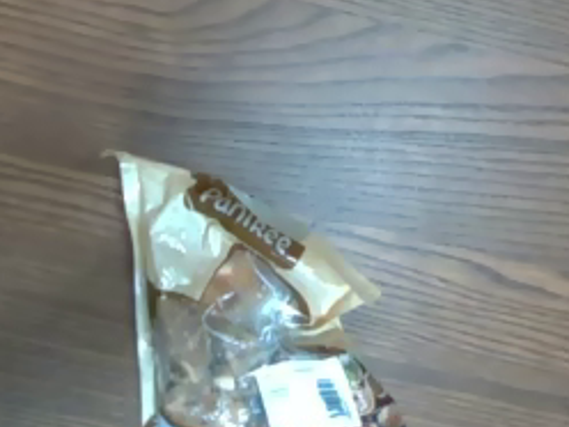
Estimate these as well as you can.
Could you estimate how far the surface at (125, 219) is from the camera, in millimeters? Return JSON.
=> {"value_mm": 422}
How far away does the brown bag at (251, 363) sit from the point where this was shot, in millimeters? Return JSON.
=> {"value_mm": 396}
Give the depth of the surface at (127, 33) relative to the camera. Report lengths in millimeters. Return JSON.
=> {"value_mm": 417}
What is the Euclidean distance between the brown bag at (251, 363) and the surface at (170, 187), in millimeters? Return JSON.
=> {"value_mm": 106}
What's the camera's distance to the surface at (304, 184), in millimeters? Return JSON.
=> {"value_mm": 432}
Give me the range from the camera to the surface at (49, 76). Report lengths in millimeters. Return JSON.
=> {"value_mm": 414}
is the surface at (170, 187) further away than 200mm from cam
Return JSON.
=> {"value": true}
